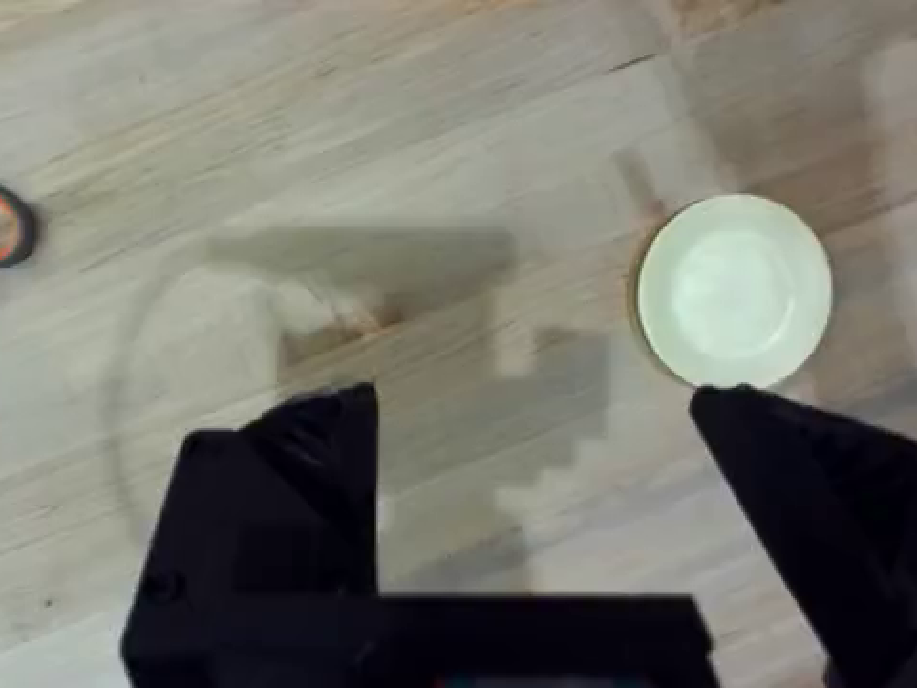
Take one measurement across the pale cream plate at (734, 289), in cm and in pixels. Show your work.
Physical size: about 11.8 cm
Edges: (633, 290), (831, 290)
Apparent size = 831 - 633 = 198 px
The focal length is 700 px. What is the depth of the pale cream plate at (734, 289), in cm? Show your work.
Distance = focal length * physical size / apparent size = 700 * 11.8 / 198 = 41.7 cm
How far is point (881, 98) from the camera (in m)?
0.411
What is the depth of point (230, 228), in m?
0.394
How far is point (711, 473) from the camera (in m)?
0.414
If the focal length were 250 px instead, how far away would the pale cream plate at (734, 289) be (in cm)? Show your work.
Distance = focal length * physical size / apparent size = 250 * 11.8 / 198 = 14.9 cm
